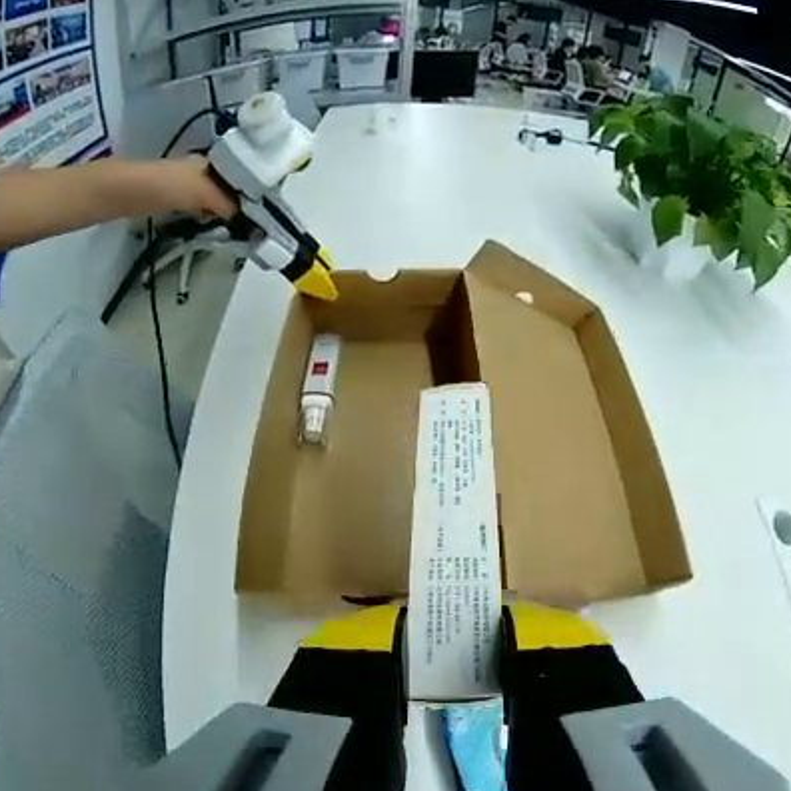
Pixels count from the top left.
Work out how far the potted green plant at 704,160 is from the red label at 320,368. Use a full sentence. A string stretched from the potted green plant at 704,160 to the red label at 320,368 would measure 53.5 centimetres.
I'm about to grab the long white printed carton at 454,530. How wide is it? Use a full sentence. A grasp on the long white printed carton at 454,530 requires a jaw opening of about 2.7 centimetres.
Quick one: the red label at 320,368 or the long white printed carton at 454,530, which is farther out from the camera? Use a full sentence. Of the long white printed carton at 454,530 and the red label at 320,368, the one farther from the camera is the red label.
